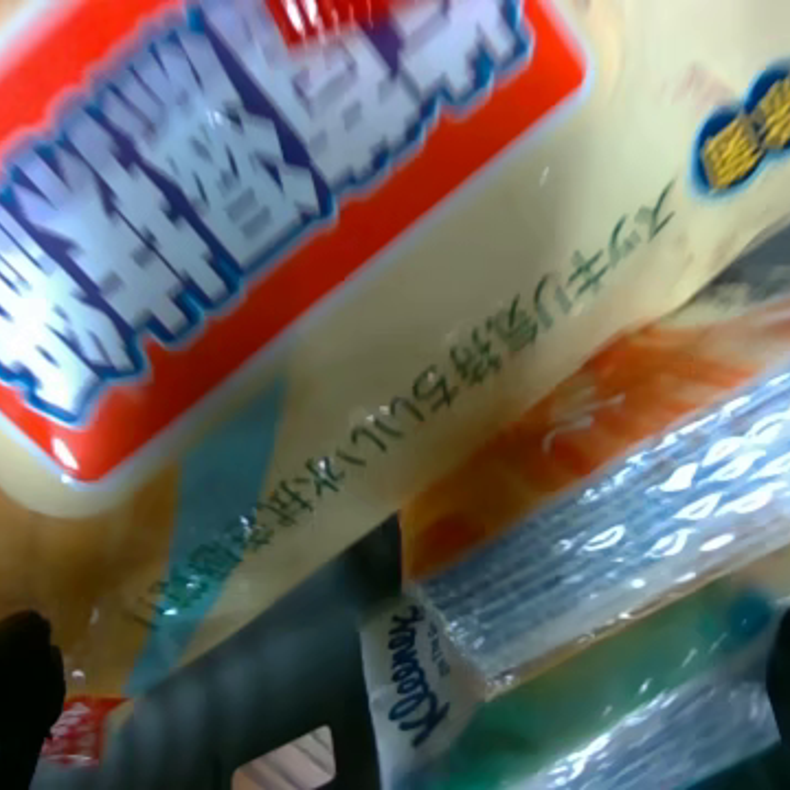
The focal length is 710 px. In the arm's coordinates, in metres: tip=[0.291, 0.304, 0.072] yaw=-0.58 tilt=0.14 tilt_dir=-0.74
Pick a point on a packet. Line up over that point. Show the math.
Packet: pixel (192, 266)
Going straight down, the gripper lands at: (401, 603)
Offset right in the picture ≈ -0.025 m
Offset up in the picture ≈ 0.047 m
Picture right, in the arm's axes = (cos(yaw), sin(yaw)) = (cos(-0.58), sin(-0.58)) = (0.836, -0.548)
Picture up, in the arm's axes = (-sin(yaw), cos(yaw)) = (0.548, 0.836)
Move = offset right * picture right + offset up * picture up = -0.025 * (0.836, -0.548) + 0.047 * (0.548, 0.836) = (0.005, 0.053) m
Target = tip + move = (0.291, 0.304) + (0.005, 0.053) = (0.296, 0.357) m
Length of the move = sqrt(0.005^2 + 0.053^2) = 0.053 m
Lined up before moving (within 0.02 m)? 0.053 >= 0.02, so no
